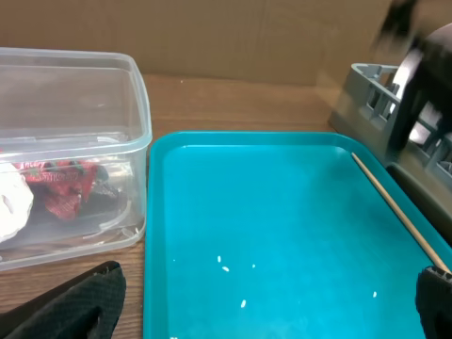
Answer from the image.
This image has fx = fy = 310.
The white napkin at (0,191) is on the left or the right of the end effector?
left
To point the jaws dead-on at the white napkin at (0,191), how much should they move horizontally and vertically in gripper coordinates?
20.0 cm to the left, 4.0 cm down
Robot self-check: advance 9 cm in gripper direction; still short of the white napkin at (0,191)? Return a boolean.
True
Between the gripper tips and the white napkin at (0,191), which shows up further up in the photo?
The white napkin at (0,191)
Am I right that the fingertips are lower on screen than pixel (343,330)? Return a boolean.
False
